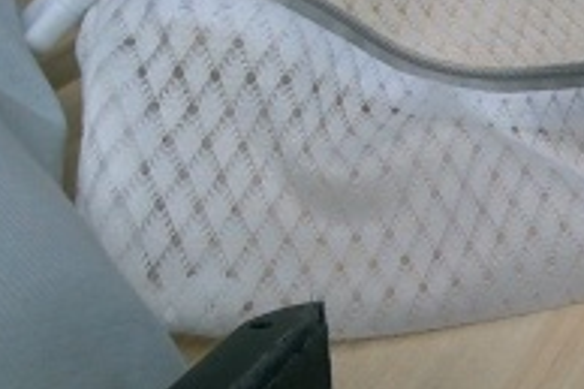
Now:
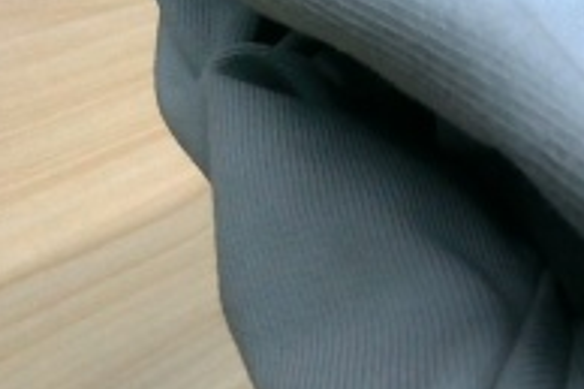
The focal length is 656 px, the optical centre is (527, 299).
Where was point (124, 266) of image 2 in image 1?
out of view
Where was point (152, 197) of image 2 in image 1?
out of view
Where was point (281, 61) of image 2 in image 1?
out of view
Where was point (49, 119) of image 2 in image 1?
out of view
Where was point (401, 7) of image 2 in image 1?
out of view
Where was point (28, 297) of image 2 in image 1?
out of view
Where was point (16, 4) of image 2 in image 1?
out of view
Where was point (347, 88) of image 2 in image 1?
out of view
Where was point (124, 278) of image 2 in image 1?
out of view
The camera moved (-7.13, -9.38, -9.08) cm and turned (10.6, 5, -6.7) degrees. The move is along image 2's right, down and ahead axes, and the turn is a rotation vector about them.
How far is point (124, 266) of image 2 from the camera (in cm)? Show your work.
Same point in image 1: out of view, so can't triangulate
Depth ≈ 23.8 cm
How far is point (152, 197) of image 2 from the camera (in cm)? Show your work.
Same point in image 1: out of view, so can't triangulate
Depth ≈ 25.8 cm
